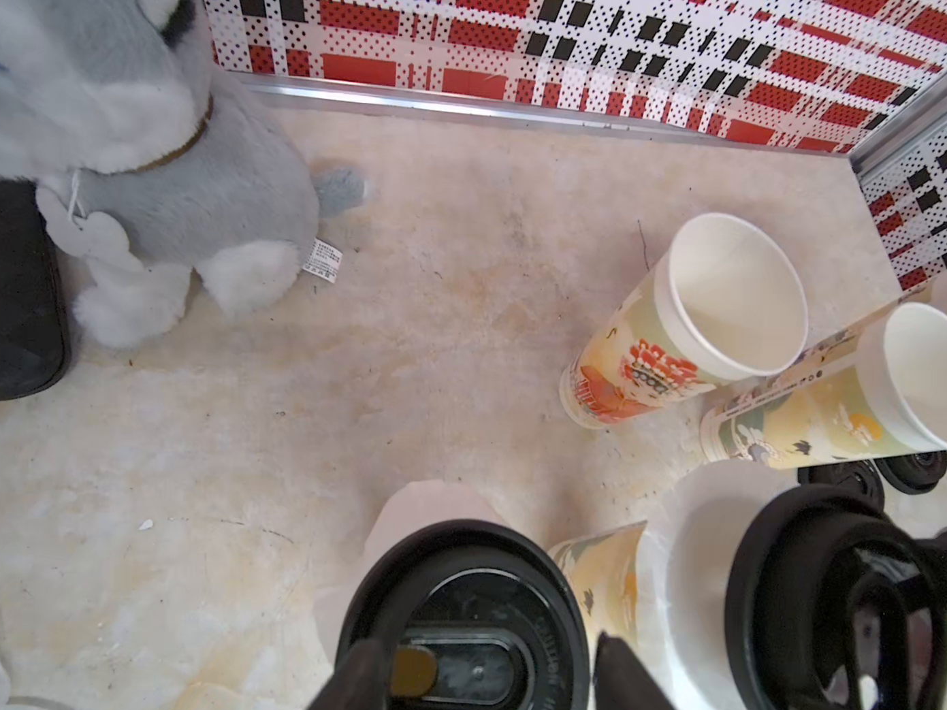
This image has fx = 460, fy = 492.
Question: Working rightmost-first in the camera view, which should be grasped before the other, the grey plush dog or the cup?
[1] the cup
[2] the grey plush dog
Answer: 1

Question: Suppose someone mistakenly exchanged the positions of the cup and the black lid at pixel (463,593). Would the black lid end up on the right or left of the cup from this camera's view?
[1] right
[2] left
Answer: 1

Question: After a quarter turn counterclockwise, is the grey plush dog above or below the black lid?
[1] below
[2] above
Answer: 1

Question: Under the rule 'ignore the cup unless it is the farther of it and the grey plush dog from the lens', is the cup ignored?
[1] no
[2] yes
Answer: 1

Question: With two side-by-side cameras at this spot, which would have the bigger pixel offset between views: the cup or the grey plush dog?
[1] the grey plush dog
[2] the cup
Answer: 1

